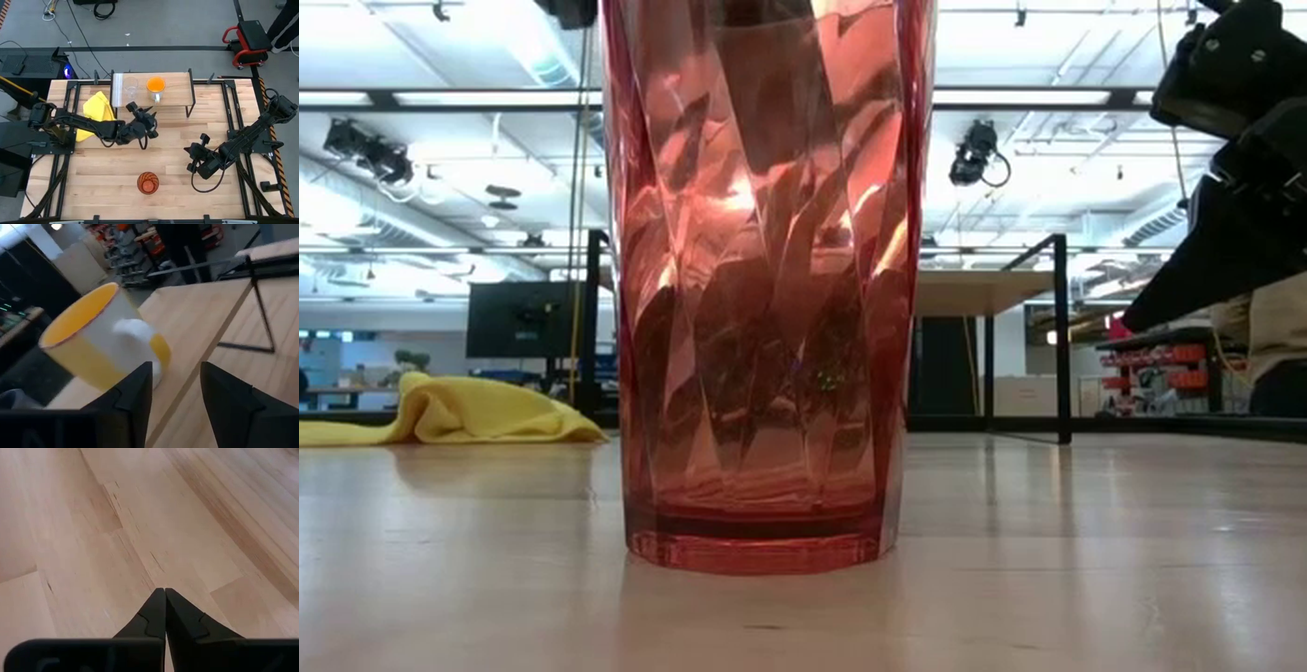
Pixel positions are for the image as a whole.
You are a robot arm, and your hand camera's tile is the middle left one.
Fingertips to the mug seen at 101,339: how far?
83 millimetres
